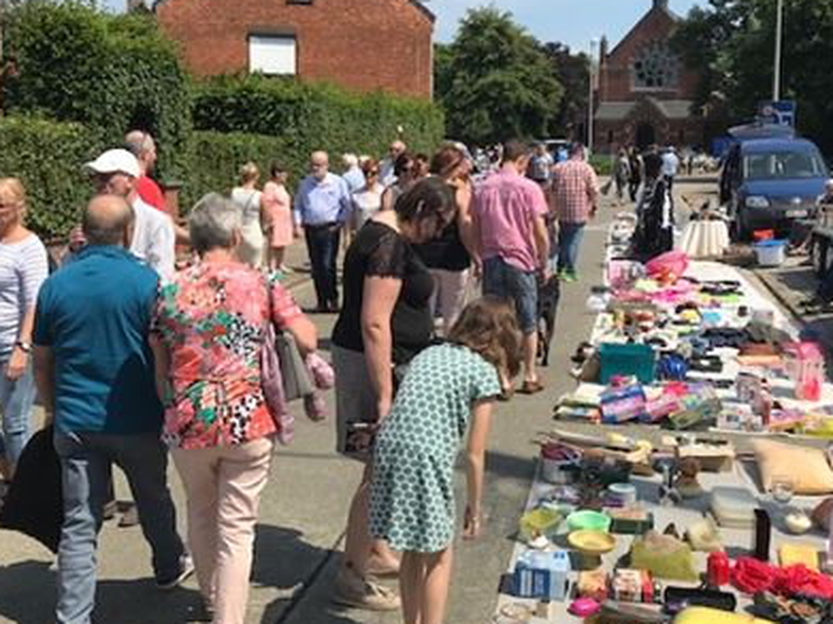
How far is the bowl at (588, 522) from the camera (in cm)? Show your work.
Edge pixels: (566, 520), (611, 521)
Actual span ≈ 23.5 cm
Span in pixels = √((611 - 566)² + (521 - 520)²) = 45 px
Focal length ≈ 1060 px
Depth = focal length × actual span / span in pixels = 1060 × 23.5 / 45 = 553.6 cm
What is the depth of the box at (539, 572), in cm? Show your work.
Edge pixels: (509, 573), (570, 573)
Actual span ≈ 27.5 cm
Span in pixels = 570 - 509 = 61 px
Depth = focal length × actual span / span in pixels = 1060 × 27.5 / 61 = 477.9 cm
